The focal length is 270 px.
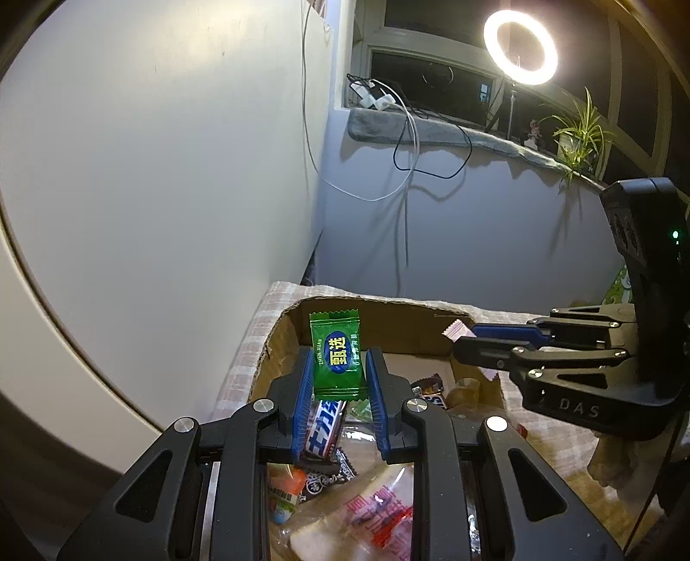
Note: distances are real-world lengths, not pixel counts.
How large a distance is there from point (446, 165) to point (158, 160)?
61.5cm

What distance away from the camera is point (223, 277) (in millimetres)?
215

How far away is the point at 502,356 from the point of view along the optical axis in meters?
0.125

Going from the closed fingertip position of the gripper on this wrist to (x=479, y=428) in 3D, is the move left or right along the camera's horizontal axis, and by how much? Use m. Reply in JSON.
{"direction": "right", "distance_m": 0.044}

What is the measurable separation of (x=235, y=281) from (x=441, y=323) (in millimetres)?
197

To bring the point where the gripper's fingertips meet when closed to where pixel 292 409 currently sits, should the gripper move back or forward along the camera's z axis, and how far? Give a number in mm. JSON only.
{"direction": "back", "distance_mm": 55}

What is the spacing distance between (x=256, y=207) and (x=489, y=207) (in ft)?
1.972

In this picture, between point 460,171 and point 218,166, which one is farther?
point 460,171

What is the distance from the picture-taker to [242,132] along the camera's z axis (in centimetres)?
19.4

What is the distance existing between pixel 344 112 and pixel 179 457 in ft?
2.107

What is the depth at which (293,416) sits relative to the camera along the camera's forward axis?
73 millimetres

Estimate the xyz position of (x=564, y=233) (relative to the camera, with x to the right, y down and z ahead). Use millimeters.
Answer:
(686, -156, 583)

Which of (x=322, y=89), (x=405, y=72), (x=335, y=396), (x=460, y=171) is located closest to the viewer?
(x=335, y=396)

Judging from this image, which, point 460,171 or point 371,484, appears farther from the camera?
point 460,171

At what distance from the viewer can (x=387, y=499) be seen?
0.392ft

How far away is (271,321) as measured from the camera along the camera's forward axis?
281 mm

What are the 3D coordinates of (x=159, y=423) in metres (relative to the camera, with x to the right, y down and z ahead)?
(-0.118, 0.091, 0.125)

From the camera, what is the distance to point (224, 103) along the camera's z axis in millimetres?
152

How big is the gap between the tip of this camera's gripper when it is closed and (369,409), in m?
0.097

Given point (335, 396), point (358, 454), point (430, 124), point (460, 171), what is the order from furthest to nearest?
1. point (460, 171)
2. point (430, 124)
3. point (358, 454)
4. point (335, 396)

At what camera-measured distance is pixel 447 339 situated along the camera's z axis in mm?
235

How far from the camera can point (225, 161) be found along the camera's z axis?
0.180 metres

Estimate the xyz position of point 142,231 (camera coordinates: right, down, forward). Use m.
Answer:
(-0.104, -0.028, 0.110)

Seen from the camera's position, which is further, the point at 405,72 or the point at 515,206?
the point at 405,72

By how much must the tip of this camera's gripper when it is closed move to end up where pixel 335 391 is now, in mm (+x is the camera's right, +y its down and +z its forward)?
(-2, 14, -17)

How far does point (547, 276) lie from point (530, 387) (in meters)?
0.845

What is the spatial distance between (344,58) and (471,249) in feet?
2.097
